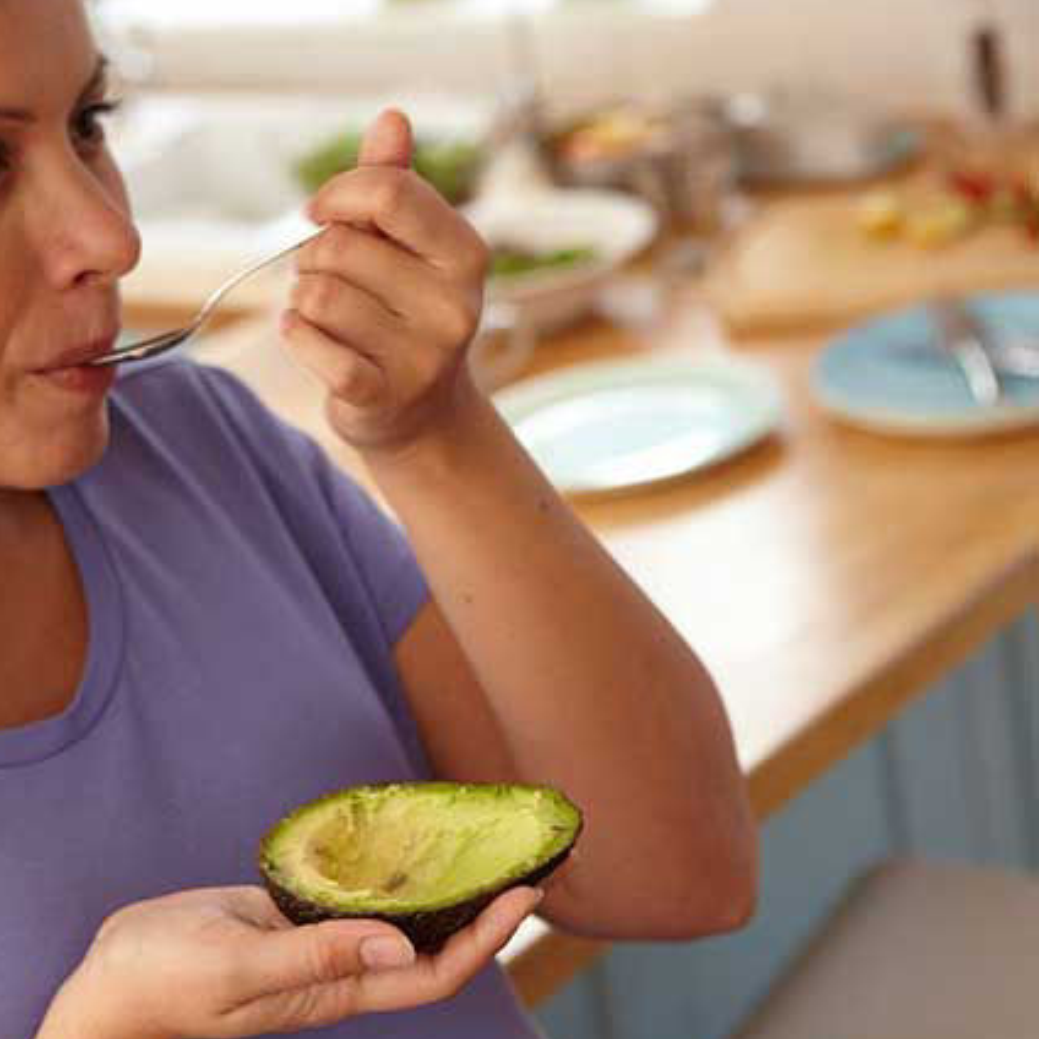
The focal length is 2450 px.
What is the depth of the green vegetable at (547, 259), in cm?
264.6
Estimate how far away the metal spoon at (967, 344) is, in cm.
224.8
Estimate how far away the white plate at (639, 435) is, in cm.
230.5
